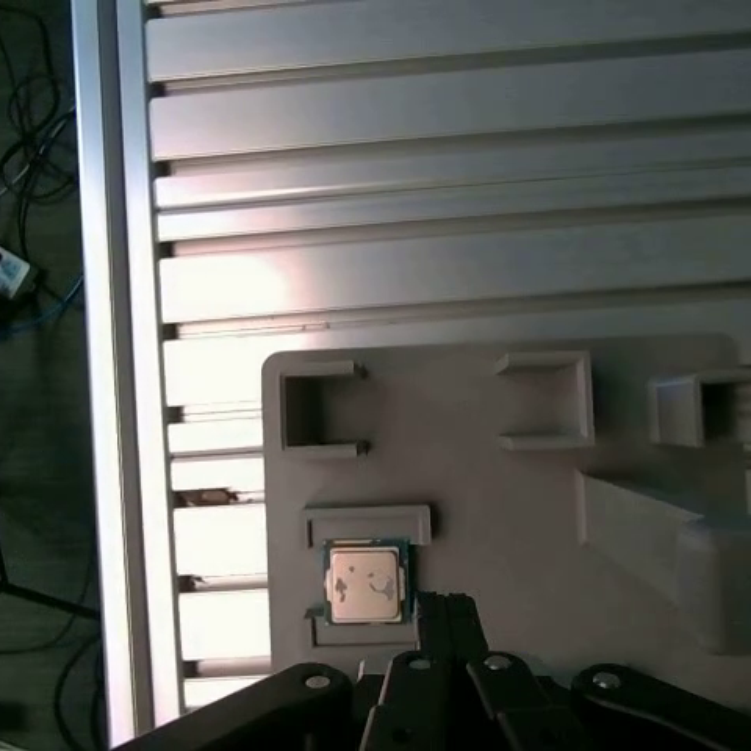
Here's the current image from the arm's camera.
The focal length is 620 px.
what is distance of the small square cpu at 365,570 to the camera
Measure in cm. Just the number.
26.7
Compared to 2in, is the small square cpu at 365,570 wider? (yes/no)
No
